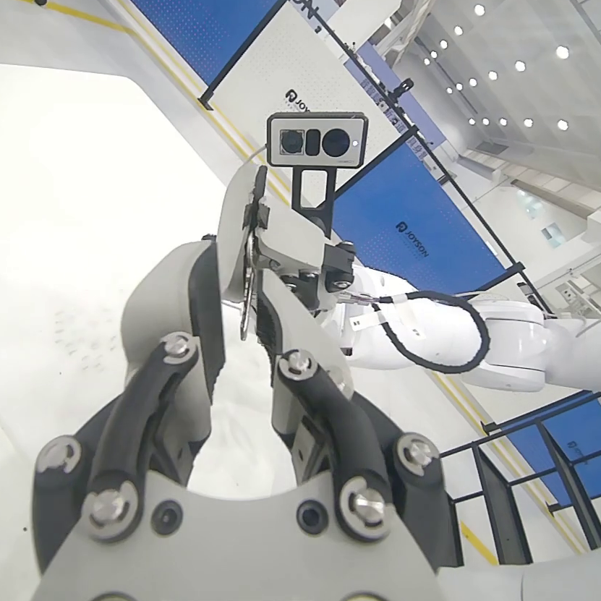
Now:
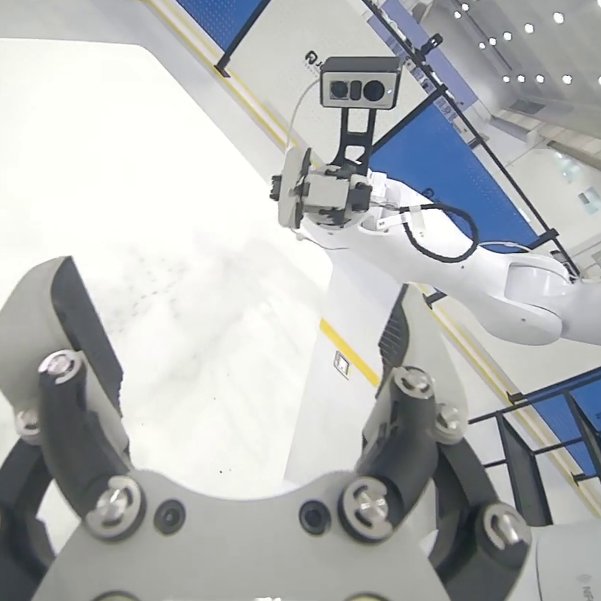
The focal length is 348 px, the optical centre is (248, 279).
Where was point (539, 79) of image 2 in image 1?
[503, 122]
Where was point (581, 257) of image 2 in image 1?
[546, 289]
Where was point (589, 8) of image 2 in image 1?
[549, 57]
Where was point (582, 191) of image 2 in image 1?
[545, 226]
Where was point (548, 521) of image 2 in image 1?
[527, 557]
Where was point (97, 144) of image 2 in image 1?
[80, 172]
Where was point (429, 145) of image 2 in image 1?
[402, 181]
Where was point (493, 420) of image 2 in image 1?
[469, 451]
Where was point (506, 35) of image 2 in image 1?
[472, 81]
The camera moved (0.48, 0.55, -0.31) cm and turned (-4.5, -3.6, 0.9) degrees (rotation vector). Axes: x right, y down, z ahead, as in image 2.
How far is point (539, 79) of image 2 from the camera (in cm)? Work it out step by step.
Same point in image 1: (503, 122)
Lens distortion: too large to triangulate
Depth ≈ 526.9 cm
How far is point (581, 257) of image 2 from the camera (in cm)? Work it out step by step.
Same point in image 1: (546, 289)
Lens distortion: too large to triangulate
Depth ≈ 383.3 cm
